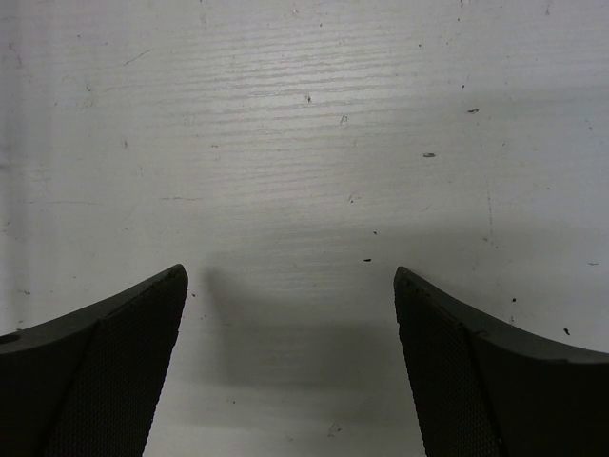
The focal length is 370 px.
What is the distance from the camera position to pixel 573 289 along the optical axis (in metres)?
0.14

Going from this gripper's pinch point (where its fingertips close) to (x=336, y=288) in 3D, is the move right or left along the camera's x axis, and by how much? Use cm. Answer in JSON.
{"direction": "right", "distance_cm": 2.0}

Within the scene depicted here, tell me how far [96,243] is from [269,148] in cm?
9.3

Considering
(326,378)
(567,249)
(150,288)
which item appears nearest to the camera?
(150,288)

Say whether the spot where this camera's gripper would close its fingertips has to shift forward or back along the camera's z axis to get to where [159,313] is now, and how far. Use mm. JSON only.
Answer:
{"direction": "back", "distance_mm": 27}

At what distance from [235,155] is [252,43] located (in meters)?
0.04

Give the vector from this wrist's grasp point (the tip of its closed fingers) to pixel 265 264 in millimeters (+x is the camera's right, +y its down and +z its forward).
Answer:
(-10, -4, 10)

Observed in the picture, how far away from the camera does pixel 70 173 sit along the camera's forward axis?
0.17 metres

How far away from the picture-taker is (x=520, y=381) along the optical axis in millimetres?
62

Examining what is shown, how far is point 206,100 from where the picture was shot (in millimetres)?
153

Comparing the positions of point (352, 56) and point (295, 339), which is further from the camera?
point (295, 339)

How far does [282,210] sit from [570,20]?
124 mm

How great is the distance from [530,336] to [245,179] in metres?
0.11

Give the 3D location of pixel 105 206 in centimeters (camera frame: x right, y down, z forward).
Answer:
(-9.0, -1.3, 16.7)

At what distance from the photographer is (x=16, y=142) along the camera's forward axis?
0.556ft

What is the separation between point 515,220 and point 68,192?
191 mm

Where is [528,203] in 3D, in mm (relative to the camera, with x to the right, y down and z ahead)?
(85, -12, 140)

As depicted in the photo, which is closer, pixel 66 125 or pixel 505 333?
pixel 505 333

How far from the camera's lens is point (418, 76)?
139mm

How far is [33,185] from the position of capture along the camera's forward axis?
0.17 metres

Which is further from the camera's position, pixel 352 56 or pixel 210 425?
pixel 210 425

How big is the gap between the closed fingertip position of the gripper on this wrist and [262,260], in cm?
1.6

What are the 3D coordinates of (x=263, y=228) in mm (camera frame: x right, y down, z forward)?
(-18, -3, 157)

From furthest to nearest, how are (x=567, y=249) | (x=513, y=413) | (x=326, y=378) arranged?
1. (x=326, y=378)
2. (x=567, y=249)
3. (x=513, y=413)

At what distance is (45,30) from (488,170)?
0.634 ft

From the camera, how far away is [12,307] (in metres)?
0.18

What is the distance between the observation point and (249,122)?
152 millimetres
